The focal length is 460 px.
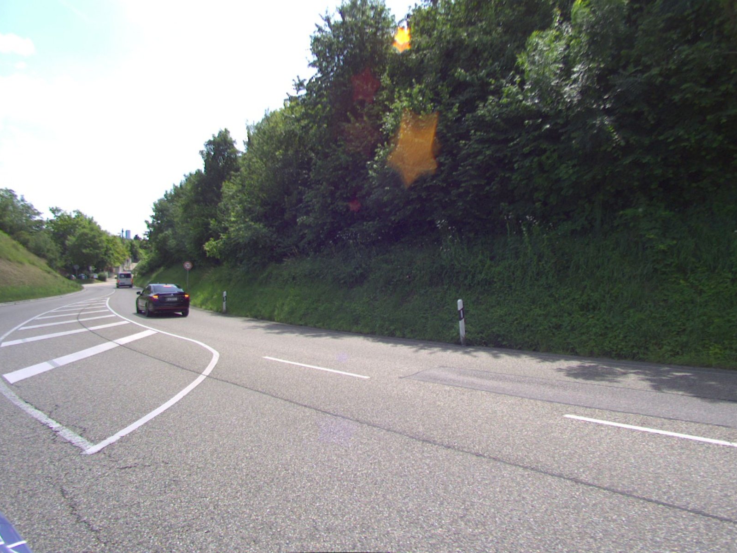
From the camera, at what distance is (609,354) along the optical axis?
967 cm

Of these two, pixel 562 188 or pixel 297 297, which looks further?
pixel 297 297

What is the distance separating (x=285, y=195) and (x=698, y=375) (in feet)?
70.5

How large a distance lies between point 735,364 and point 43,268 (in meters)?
66.9

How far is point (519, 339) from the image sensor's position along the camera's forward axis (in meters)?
11.1

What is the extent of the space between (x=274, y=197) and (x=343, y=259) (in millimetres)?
9116

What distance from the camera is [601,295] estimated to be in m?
10.7

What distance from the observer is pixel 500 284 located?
1253 centimetres

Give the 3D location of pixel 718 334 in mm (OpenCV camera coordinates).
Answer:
(6467, 1046, 8873)

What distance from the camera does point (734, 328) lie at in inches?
347

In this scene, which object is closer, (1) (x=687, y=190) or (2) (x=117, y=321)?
(1) (x=687, y=190)

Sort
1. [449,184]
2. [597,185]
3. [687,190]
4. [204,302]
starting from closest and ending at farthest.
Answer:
[687,190] < [597,185] < [449,184] < [204,302]

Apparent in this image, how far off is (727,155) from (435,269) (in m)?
7.42

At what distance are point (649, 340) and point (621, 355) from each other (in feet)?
1.90

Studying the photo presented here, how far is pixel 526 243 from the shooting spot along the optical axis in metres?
12.4

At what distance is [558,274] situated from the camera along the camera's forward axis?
1167 centimetres

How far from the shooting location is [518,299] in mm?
12001

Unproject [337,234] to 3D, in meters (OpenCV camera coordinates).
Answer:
(-1.32, -1.72, 19.56)

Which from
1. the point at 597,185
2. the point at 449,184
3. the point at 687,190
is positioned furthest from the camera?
the point at 449,184

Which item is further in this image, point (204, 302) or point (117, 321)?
point (204, 302)

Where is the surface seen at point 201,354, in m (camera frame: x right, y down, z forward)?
(-3.96, 1.78, 10.66)

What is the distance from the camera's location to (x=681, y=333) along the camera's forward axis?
924 cm

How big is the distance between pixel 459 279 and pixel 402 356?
4.00 metres
